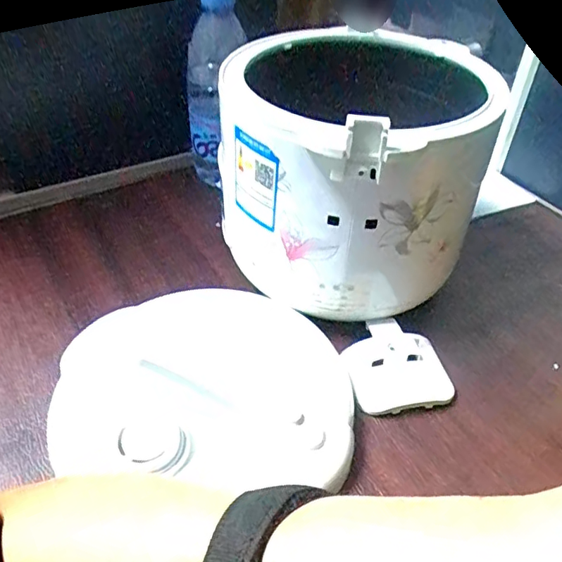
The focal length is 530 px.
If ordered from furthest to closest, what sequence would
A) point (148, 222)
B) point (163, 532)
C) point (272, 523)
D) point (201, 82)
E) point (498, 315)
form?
point (148, 222) → point (201, 82) → point (498, 315) → point (163, 532) → point (272, 523)

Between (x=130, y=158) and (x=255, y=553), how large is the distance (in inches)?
18.38

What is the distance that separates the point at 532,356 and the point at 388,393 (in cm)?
13.2

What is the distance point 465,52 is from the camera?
17.19 inches

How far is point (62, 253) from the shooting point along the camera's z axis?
28.27 inches

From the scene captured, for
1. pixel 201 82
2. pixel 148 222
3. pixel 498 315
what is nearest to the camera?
pixel 498 315

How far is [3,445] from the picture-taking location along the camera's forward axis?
1.177ft

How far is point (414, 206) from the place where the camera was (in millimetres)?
345

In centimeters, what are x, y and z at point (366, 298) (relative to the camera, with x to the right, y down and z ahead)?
(6.3, 1.3, 39.3)

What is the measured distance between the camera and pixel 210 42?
0.501m

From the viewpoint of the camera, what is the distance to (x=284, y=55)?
0.429m

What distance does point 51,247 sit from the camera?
0.710 meters

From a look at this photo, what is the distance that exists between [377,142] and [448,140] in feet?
0.167

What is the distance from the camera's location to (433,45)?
438mm

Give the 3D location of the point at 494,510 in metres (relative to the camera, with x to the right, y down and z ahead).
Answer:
(0.061, 0.065, 0.150)

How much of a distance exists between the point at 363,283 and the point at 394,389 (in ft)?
0.266

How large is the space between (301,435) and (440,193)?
0.179 metres

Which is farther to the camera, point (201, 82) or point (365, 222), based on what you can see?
point (201, 82)

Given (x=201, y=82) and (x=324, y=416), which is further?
(x=201, y=82)

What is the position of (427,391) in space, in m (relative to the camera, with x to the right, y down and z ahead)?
(0.108, 0.081, 0.389)

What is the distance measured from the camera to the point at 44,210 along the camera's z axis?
608 millimetres

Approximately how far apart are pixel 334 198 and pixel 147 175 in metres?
0.338

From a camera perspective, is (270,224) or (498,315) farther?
(498,315)
